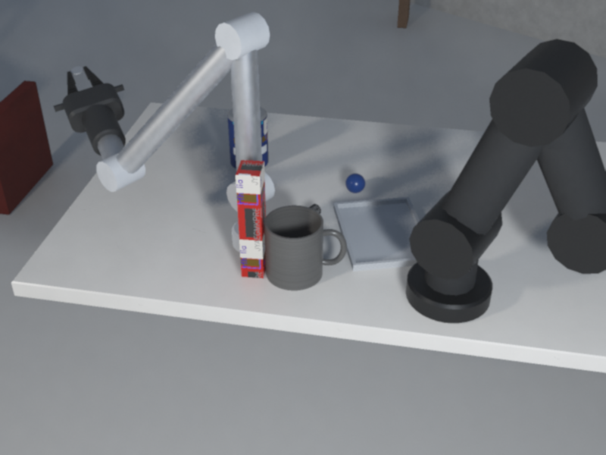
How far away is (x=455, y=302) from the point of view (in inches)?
44.82

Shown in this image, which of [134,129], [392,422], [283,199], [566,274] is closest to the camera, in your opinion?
[566,274]

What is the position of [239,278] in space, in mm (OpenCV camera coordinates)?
(-99, 80, 1238)

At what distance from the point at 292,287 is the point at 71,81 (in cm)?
57.3

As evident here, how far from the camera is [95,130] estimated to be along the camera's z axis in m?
1.289

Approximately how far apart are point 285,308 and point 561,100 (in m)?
0.506

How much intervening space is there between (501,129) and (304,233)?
0.408m

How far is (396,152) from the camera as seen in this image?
1562 mm

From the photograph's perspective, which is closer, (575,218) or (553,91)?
(553,91)

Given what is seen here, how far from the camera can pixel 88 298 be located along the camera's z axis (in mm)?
1221

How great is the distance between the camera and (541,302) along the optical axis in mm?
1192

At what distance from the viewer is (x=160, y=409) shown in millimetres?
2014

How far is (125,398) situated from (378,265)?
1.056m

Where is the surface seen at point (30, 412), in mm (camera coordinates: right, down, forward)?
(-694, 470, 2008)

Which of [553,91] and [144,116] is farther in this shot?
[144,116]

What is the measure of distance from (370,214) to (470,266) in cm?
32.6

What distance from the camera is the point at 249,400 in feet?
6.697

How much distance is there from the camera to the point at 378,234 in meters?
1.329

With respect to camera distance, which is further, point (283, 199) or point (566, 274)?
point (283, 199)

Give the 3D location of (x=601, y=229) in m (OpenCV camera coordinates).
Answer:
(0.392, 0.002, 1.034)

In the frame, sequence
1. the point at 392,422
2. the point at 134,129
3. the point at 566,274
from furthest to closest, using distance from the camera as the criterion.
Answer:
the point at 392,422, the point at 134,129, the point at 566,274

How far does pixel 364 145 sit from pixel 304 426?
2.544 ft

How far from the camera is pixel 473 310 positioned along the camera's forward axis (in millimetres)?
1141
